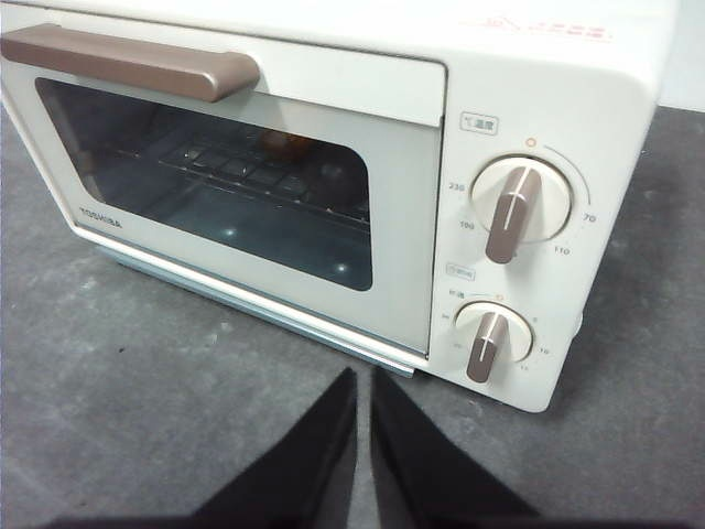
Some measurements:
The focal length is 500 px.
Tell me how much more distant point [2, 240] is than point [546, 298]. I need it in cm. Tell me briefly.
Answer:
Roughly 22.5 centimetres.
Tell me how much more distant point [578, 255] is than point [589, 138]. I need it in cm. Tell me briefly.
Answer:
Roughly 2.8 centimetres.
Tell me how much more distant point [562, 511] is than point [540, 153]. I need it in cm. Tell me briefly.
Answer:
Roughly 7.8 centimetres.
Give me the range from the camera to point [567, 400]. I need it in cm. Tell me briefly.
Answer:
29.1 centimetres from the camera.
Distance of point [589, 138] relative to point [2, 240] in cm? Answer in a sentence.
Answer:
It's about 47.0 centimetres.
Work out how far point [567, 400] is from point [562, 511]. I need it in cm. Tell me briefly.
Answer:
Roughly 6.6 centimetres.
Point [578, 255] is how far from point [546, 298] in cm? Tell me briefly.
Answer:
2.7 centimetres or so.
